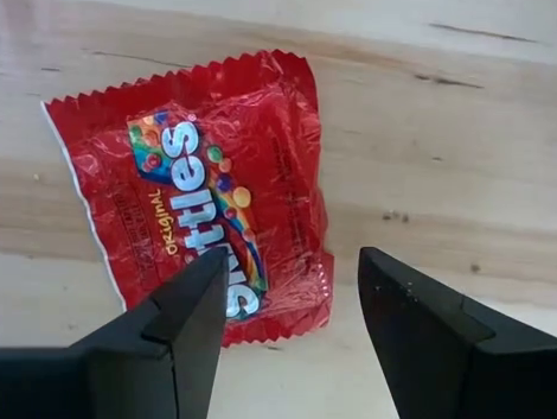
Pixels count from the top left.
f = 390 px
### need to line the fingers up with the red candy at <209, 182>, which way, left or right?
left

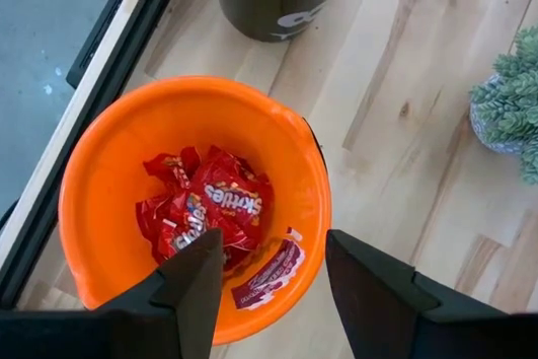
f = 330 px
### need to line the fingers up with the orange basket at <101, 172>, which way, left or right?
left

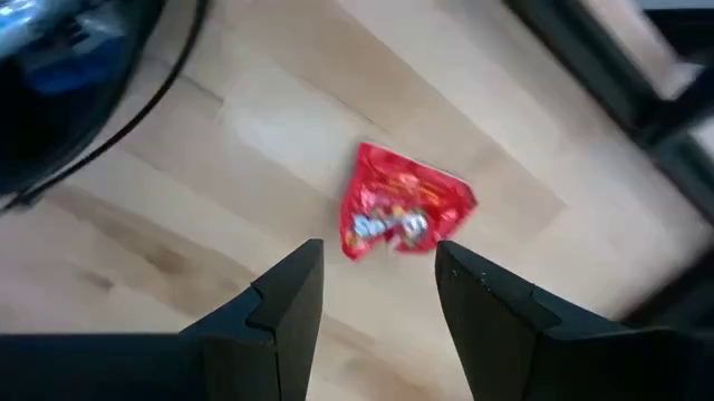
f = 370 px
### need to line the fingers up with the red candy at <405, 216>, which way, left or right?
right

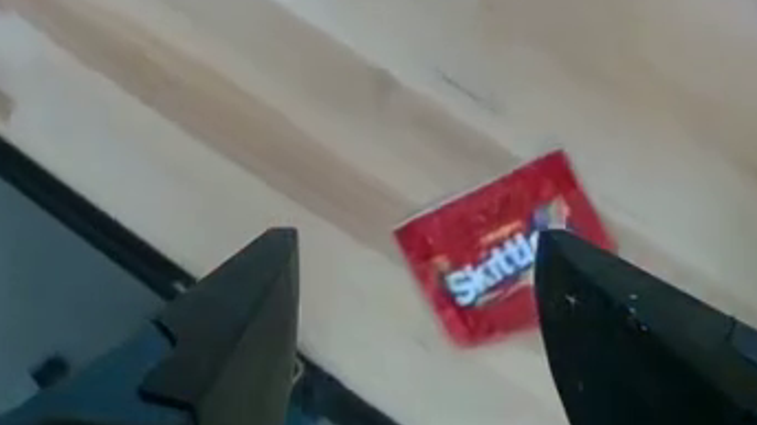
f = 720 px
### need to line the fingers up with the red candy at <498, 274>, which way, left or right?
right

